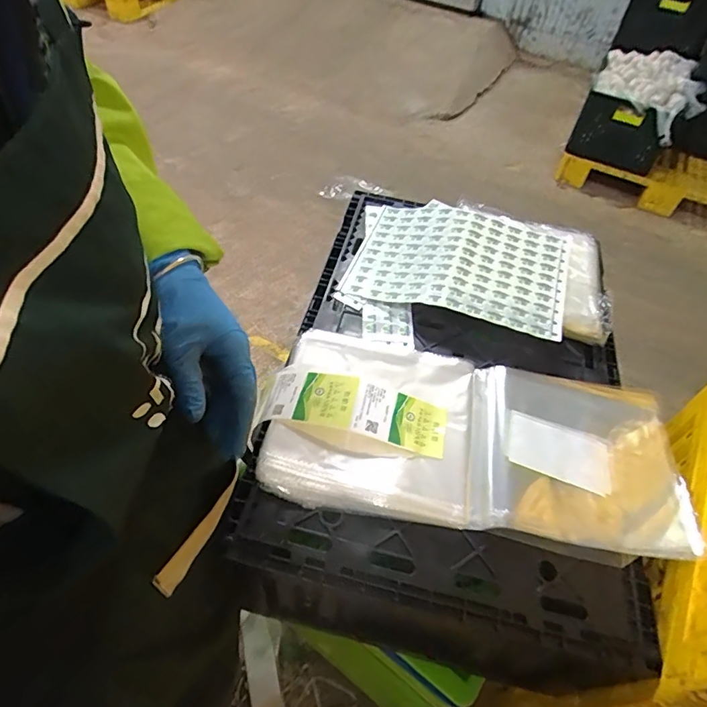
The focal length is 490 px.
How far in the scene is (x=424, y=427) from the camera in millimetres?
520

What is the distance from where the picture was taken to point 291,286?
183.3 centimetres

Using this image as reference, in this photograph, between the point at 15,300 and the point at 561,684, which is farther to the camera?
the point at 561,684

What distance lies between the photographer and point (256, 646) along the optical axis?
111.1 centimetres

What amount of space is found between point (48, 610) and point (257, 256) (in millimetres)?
1751

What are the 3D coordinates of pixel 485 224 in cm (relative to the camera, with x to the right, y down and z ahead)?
(19.0, -18.5, 70.7)

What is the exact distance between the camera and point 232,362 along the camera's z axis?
390 millimetres

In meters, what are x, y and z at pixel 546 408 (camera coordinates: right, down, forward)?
(0.212, 0.061, 0.542)

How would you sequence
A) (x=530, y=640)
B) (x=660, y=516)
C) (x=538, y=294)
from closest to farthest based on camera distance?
(x=530, y=640), (x=660, y=516), (x=538, y=294)

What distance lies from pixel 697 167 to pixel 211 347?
91.54 inches

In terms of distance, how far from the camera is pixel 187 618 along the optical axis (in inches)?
16.19

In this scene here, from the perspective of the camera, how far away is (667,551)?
0.449 metres

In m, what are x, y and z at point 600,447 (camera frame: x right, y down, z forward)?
(0.258, 0.099, 0.517)

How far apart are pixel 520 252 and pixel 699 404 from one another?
29.2 cm

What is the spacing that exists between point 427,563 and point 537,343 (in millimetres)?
301

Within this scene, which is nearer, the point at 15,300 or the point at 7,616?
the point at 15,300

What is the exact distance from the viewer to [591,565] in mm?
460

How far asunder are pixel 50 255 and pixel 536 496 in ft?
1.438

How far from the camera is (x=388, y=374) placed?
1.848ft

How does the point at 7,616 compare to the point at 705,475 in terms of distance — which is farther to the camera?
the point at 705,475

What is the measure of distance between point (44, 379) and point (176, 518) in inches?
8.16

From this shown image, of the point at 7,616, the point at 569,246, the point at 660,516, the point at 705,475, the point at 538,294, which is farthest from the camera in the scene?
the point at 569,246

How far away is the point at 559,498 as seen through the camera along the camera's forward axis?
47.5 cm
